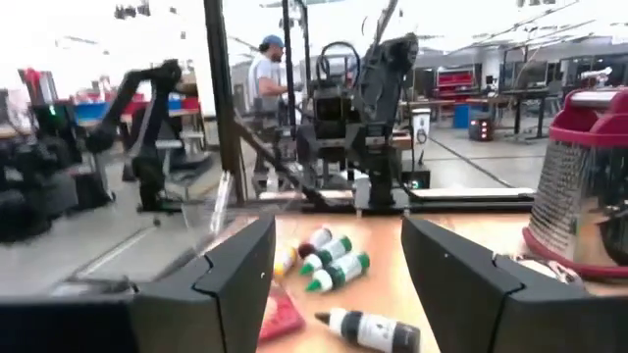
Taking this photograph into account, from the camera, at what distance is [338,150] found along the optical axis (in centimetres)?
49.7

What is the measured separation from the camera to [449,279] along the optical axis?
0.250 feet

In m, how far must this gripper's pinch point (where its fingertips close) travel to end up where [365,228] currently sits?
0.565

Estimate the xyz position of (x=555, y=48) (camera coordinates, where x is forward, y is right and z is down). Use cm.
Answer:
(486.9, 375.7, -194.2)

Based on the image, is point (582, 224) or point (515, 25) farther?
point (515, 25)

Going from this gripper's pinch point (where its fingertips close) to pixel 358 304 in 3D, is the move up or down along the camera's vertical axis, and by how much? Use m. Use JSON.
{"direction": "down", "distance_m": 0.154}

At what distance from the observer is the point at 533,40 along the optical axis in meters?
4.932

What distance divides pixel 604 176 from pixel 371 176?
413 millimetres

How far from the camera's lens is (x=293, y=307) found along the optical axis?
0.416 meters

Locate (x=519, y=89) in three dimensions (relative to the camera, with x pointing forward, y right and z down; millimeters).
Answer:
(5211, 3416, -1397)

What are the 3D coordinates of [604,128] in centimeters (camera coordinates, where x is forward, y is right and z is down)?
(40.5, 37.5, -5.8)

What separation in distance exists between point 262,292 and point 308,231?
1.914 feet

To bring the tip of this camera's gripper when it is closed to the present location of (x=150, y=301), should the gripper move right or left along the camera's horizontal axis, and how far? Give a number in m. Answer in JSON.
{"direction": "left", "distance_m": 0.030}

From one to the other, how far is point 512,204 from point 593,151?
0.309 metres

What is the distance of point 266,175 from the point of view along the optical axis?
778 millimetres

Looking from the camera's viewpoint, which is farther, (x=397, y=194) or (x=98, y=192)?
(x=98, y=192)

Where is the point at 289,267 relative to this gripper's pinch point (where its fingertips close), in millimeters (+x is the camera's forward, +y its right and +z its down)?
(407, -47, 132)

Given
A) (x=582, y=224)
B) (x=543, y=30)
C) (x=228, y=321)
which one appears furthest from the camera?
(x=543, y=30)

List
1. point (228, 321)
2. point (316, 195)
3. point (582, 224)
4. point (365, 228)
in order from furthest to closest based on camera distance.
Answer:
point (316, 195) > point (365, 228) > point (582, 224) > point (228, 321)

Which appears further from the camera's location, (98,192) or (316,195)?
(98,192)

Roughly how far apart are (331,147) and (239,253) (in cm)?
42.8

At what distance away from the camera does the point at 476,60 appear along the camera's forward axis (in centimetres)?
532.6

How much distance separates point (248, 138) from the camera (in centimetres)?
75.5

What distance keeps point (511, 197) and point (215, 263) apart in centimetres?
82.8

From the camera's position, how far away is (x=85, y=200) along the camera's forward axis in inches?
134.97

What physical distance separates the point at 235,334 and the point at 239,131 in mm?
715

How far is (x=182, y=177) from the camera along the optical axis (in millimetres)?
2964
